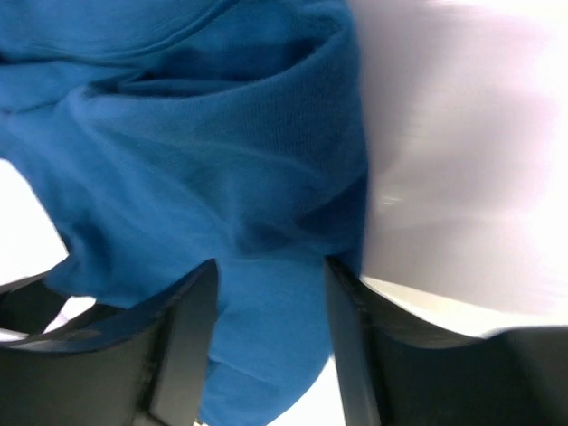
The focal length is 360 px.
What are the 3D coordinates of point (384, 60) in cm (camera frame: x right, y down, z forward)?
(2.6, -3.9, 9.2)

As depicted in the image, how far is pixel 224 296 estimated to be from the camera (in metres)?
0.175

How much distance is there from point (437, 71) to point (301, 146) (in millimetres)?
44

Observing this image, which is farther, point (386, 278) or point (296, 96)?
point (386, 278)

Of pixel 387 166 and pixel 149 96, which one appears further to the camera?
pixel 149 96

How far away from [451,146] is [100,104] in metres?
0.131

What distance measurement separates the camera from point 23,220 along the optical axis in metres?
0.361

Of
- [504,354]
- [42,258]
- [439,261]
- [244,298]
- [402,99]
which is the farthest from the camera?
[42,258]

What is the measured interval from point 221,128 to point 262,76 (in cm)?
2.2

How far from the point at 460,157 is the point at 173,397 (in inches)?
3.75

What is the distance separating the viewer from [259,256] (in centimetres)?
15.0

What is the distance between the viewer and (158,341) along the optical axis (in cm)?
7.5

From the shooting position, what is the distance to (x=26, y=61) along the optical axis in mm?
176

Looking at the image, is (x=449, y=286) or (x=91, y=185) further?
(x=91, y=185)

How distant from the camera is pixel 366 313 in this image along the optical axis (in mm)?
85

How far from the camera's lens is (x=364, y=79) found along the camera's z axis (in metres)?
0.097

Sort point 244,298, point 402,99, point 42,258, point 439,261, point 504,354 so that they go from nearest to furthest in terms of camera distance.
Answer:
1. point 504,354
2. point 402,99
3. point 439,261
4. point 244,298
5. point 42,258

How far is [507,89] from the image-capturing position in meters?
0.081

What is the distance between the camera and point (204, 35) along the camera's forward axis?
12.0cm

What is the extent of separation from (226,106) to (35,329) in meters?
0.312

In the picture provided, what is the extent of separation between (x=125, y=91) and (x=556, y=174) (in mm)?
150

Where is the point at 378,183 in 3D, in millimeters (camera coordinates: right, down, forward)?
(30, -10, 114)

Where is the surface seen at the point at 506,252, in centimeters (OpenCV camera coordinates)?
(6.7, 1.2, 10.7)
